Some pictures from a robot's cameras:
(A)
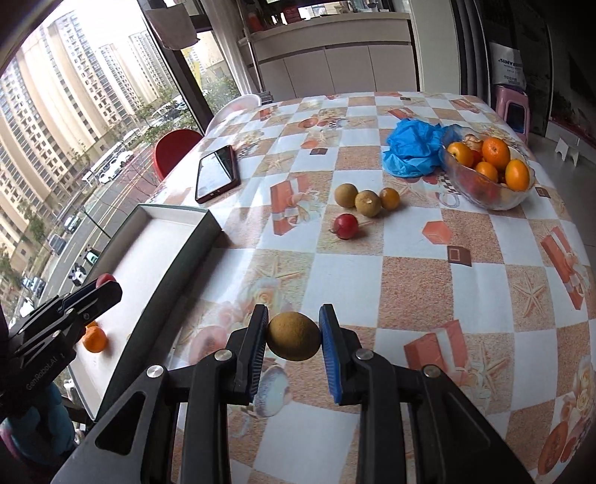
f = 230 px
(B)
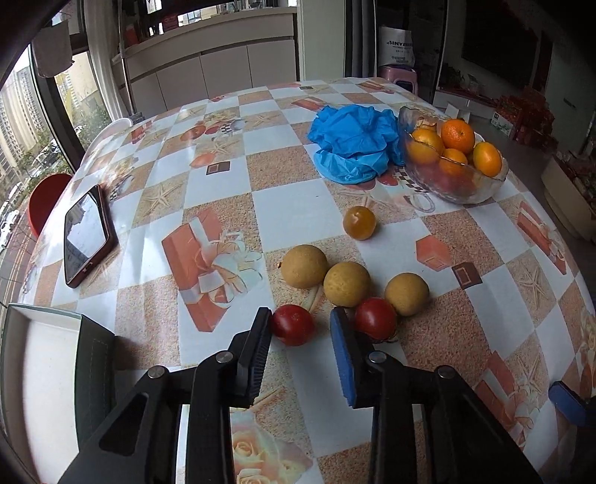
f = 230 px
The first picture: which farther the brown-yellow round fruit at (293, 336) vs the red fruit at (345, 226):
red fruit
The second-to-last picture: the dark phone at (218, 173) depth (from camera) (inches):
14
